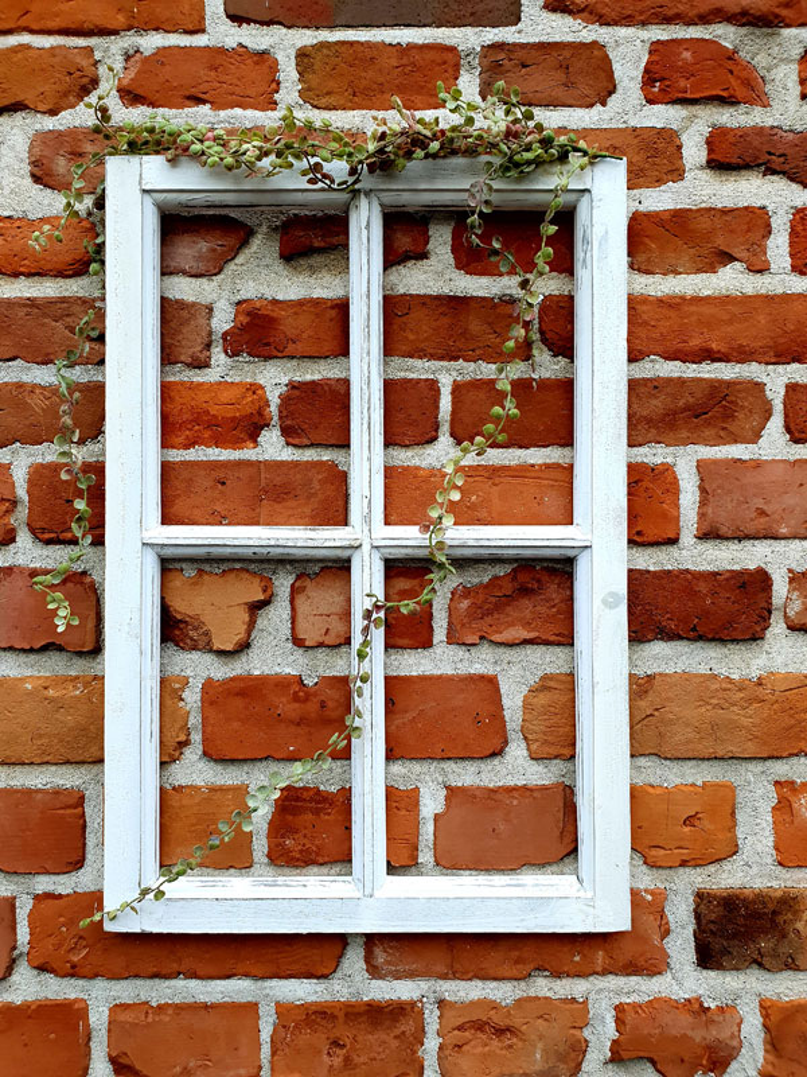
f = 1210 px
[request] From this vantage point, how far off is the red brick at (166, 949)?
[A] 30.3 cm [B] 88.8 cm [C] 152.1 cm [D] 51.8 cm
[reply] B
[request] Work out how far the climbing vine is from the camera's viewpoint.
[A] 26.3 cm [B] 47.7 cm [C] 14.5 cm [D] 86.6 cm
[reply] D
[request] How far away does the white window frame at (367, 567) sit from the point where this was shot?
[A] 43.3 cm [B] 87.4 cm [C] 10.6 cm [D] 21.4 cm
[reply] B
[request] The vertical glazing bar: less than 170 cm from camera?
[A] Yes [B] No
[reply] A
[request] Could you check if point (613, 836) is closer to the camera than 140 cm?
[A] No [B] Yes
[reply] B
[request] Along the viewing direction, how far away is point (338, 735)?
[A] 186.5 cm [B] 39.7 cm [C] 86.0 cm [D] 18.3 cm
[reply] C
